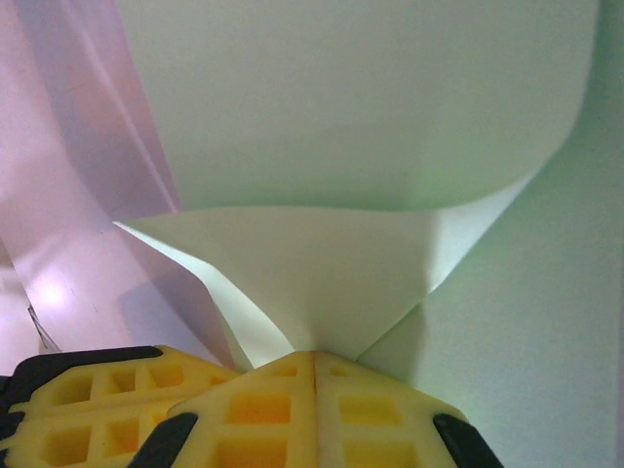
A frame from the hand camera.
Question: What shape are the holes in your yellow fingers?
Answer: Roughly rectangular

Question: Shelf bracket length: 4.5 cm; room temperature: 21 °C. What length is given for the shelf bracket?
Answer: The shelf bracket's length is given as 4.5 cm.

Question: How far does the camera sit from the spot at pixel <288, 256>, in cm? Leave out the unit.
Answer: 8.3

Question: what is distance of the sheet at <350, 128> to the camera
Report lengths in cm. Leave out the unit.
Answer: 5.9

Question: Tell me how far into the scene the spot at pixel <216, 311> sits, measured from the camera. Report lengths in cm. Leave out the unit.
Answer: 11.7

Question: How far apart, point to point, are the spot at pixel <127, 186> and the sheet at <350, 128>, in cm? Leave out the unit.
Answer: 10.4

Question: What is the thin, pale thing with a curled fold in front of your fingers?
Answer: It looks like a sheet of paper.

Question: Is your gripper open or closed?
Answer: Your gripper looks closed, with its finger tips together.

